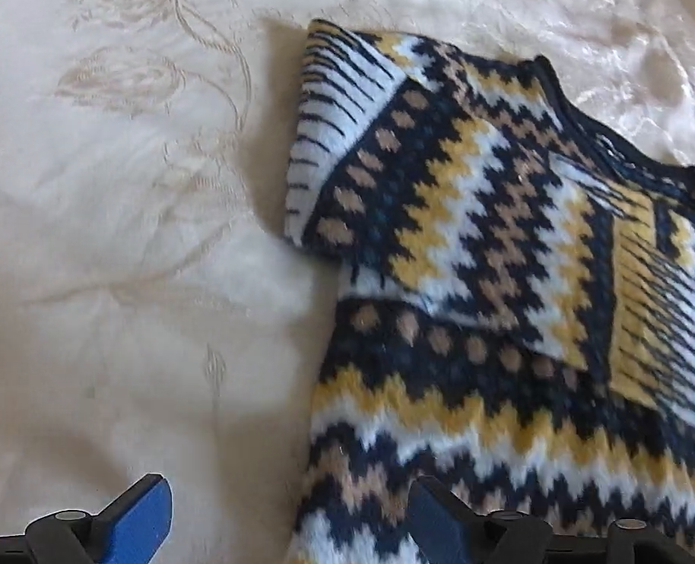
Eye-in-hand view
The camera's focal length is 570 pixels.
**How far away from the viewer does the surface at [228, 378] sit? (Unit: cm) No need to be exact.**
18 cm.

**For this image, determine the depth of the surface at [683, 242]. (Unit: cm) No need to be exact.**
33 cm.

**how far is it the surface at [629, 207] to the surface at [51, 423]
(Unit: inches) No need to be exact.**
13 in.

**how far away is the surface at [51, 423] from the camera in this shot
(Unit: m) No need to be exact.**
0.15 m.

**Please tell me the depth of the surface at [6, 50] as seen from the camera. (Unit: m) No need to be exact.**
0.21 m.

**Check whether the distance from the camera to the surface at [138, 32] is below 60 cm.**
Yep.

